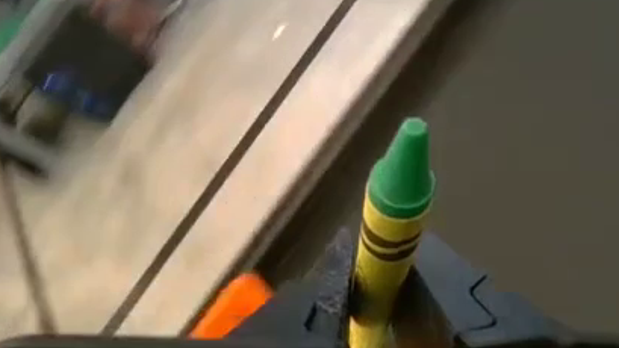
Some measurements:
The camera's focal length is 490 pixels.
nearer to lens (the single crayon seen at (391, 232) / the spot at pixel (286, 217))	The single crayon seen at (391, 232).
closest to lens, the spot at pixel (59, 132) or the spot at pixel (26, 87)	The spot at pixel (26, 87).
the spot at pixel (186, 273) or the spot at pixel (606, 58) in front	The spot at pixel (606, 58).
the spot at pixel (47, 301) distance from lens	7 ft.
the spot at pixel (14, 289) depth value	7 ft.
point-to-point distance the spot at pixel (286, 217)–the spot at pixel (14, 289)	8 ft.
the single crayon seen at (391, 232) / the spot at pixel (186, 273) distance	6 ft.
